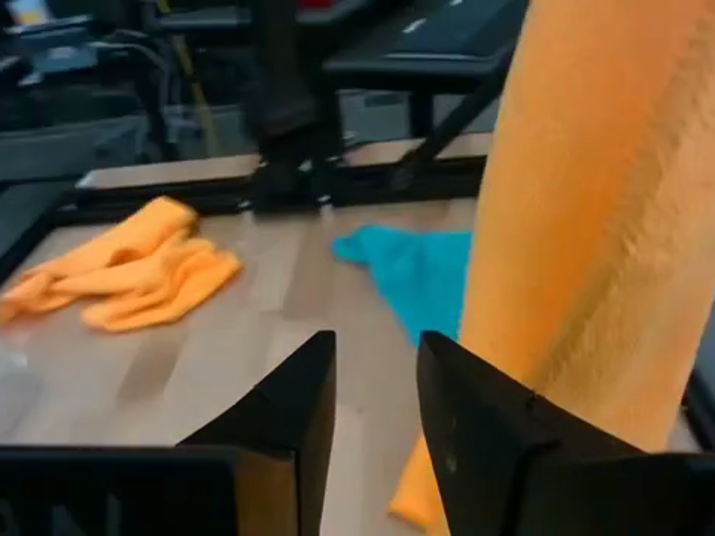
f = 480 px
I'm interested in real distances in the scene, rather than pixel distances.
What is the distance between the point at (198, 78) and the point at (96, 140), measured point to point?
3.4 feet
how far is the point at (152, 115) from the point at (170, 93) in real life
0.4 feet
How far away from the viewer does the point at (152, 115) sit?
7.2 feet
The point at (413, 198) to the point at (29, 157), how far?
10.9 feet
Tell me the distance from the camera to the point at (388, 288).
1.6 feet
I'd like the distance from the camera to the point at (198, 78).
8.2 feet
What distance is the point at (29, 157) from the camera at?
9.9 feet
